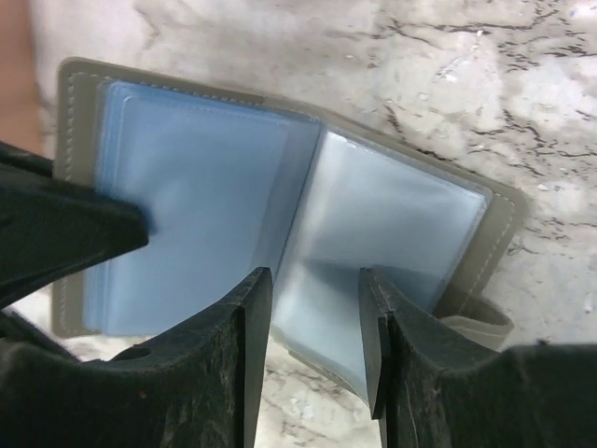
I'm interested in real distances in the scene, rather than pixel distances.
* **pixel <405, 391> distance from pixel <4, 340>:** 404 mm.
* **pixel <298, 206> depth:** 155 mm.
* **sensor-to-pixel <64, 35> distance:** 228 mm.
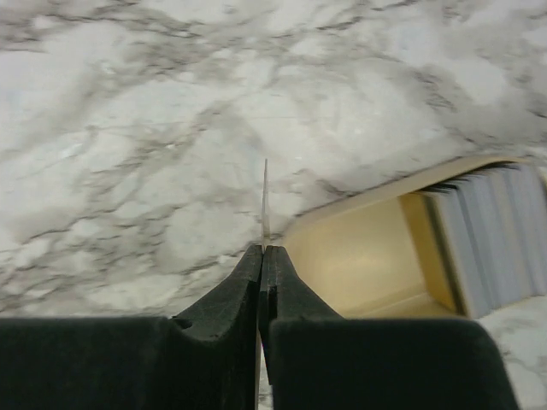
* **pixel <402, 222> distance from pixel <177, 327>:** 262 mm.
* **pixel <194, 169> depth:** 275 mm.
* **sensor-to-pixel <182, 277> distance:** 287 mm.
